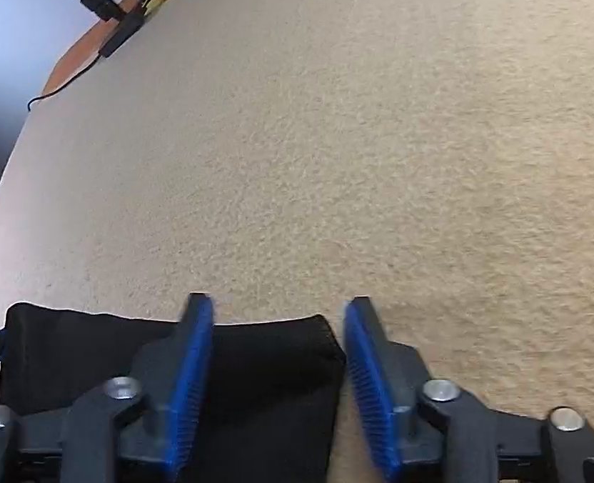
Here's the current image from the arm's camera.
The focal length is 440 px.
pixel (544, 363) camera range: 103 millimeters
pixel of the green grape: not visible
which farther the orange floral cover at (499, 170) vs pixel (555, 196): no orange floral cover visible
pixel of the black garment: (254, 409)
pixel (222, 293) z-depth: 170 millimeters
